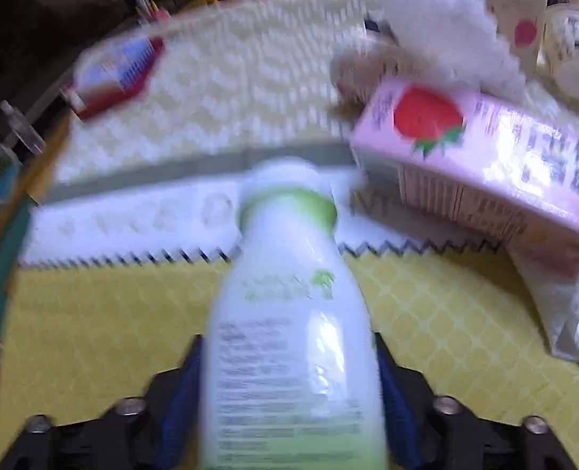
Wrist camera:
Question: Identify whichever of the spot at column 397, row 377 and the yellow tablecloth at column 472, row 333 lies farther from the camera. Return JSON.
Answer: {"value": "yellow tablecloth at column 472, row 333"}

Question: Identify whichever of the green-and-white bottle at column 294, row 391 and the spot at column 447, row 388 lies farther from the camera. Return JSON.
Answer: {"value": "spot at column 447, row 388"}

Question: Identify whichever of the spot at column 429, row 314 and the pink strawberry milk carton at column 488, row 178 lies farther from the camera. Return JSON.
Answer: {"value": "spot at column 429, row 314"}

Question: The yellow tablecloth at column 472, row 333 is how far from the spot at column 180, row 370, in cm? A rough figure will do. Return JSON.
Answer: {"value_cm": 11}

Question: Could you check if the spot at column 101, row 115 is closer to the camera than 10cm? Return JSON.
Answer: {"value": false}

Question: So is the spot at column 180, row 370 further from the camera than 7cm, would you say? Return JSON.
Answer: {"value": true}

